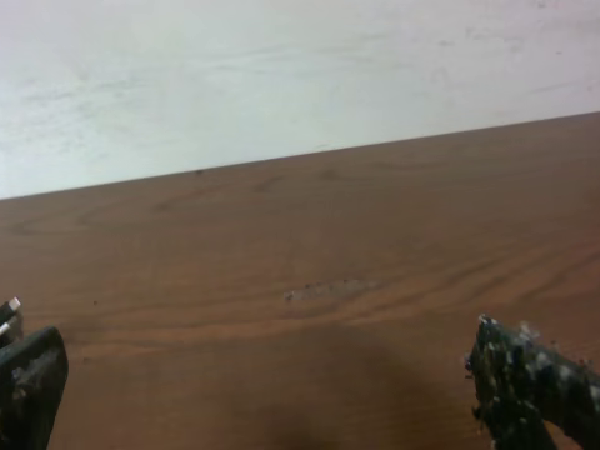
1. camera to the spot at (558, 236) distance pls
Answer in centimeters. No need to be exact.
About 40 cm.
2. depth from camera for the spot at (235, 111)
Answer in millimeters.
Depth: 572 mm.
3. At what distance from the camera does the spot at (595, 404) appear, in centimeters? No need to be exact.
About 7 cm.
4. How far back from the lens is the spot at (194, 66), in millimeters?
Its depth is about 533 mm.
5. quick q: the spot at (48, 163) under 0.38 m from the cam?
no
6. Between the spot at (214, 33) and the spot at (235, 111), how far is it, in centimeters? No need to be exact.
I get 11 cm.
